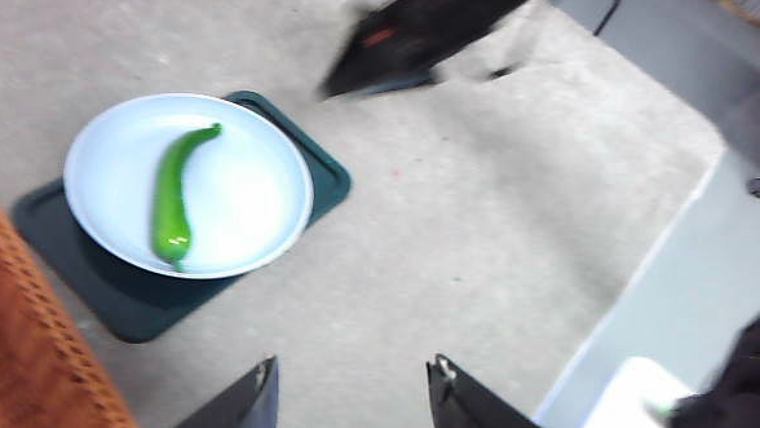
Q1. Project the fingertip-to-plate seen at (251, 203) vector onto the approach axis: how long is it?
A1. 40.8 centimeters.

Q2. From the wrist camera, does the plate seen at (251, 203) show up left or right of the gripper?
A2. Left.

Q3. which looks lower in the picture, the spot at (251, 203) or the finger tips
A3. The finger tips.

